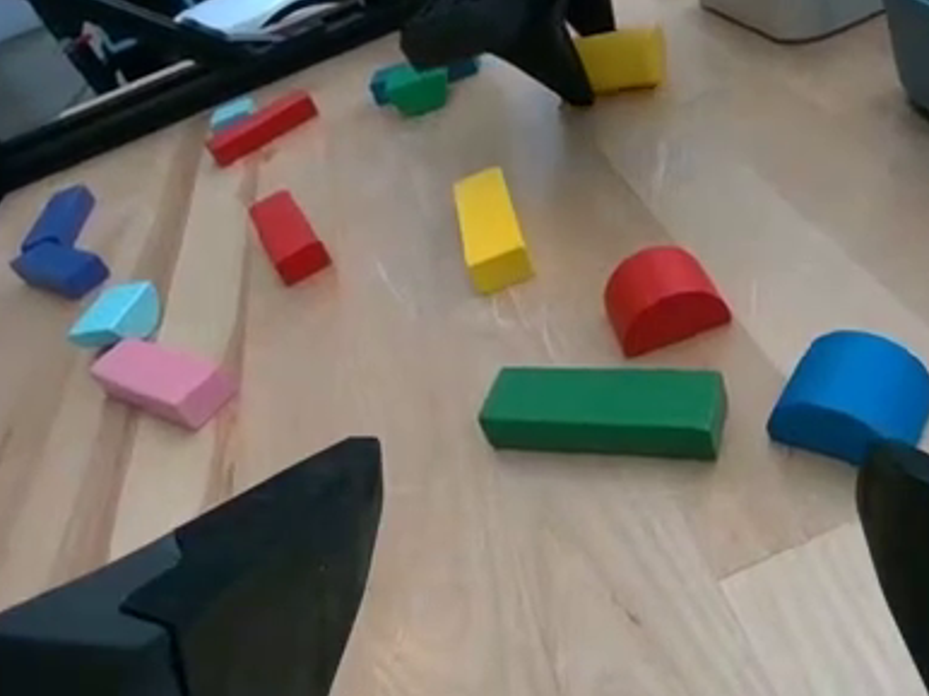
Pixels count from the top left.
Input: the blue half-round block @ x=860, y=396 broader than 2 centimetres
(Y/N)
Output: Y.
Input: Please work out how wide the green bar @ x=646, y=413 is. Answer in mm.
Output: 25 millimetres.
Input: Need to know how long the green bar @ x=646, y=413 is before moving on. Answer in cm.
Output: 7.5 centimetres.
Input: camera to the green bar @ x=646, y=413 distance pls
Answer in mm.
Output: 226 millimetres.
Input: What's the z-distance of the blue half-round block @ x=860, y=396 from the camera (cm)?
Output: 20.0 centimetres.
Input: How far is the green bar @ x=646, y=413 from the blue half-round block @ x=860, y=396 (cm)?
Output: 5.9 centimetres.
